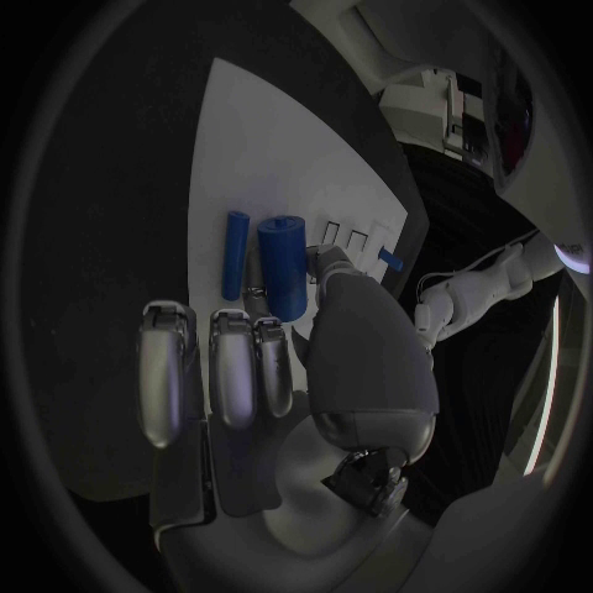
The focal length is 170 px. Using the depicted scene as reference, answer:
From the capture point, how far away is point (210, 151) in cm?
7.6

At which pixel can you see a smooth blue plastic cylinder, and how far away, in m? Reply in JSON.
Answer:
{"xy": [281, 264], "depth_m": 0.110}

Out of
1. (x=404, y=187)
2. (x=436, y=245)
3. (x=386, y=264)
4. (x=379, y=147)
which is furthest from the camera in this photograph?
(x=436, y=245)

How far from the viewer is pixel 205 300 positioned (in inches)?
4.54

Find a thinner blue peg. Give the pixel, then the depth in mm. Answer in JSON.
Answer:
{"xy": [236, 253], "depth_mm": 106}

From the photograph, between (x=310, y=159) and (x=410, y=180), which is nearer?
(x=310, y=159)

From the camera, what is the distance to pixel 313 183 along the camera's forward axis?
132mm

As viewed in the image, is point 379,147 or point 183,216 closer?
point 183,216

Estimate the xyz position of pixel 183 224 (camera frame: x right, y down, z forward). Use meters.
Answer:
(-0.067, -0.035, 0.086)

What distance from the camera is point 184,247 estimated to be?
9.2cm

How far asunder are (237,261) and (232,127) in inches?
2.76

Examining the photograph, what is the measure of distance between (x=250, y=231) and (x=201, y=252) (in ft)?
0.121

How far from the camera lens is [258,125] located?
0.280 feet

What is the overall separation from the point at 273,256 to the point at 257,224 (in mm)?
28

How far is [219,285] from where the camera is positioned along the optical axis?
4.67 inches

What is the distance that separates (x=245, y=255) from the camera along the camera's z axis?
0.404 ft

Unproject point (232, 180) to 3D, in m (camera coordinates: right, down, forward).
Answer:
(-0.038, -0.059, 0.093)

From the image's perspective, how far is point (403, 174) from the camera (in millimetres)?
229

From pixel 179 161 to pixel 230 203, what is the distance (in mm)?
39
